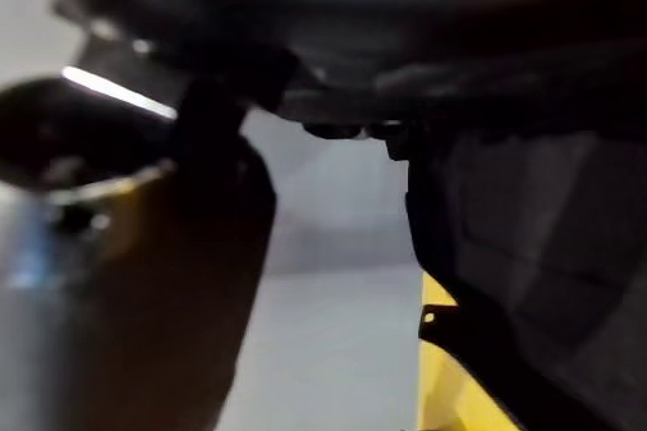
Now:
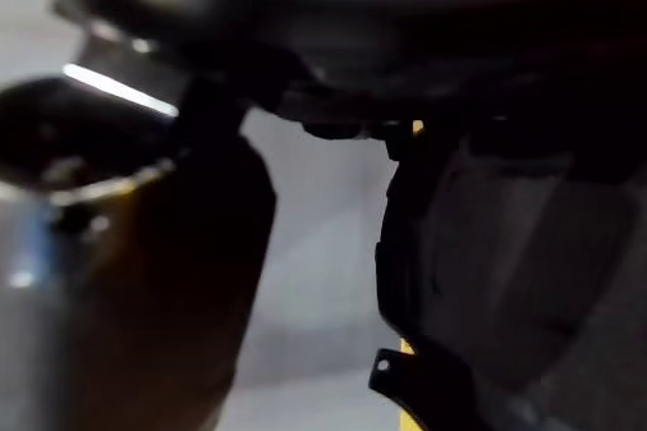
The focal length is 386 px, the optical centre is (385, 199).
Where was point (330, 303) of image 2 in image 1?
[359, 206]
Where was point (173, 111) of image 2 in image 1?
on the gripper
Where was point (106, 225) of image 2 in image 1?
on the gripper
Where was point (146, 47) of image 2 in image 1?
on the gripper
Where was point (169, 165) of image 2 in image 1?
on the gripper
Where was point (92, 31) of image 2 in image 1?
on the gripper
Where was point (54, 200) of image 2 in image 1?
on the gripper
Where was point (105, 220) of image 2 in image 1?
on the gripper
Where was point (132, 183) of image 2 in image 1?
on the gripper
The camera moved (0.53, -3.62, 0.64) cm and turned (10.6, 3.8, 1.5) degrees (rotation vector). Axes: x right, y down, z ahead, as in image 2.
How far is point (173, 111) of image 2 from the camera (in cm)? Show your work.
Match in image 1: it moves with the camera, so can't triangulate
Depth: about 5.0 cm
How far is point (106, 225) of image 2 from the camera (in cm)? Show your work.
Match in image 1: it moves with the camera, so can't triangulate
Depth: about 4.2 cm
